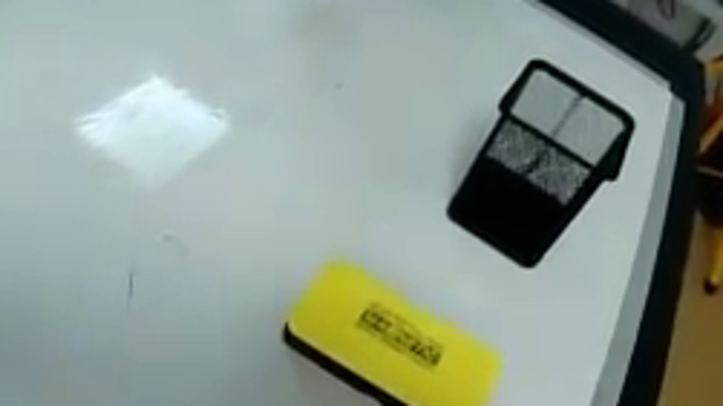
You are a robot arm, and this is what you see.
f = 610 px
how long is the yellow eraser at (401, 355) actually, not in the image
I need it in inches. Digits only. 4
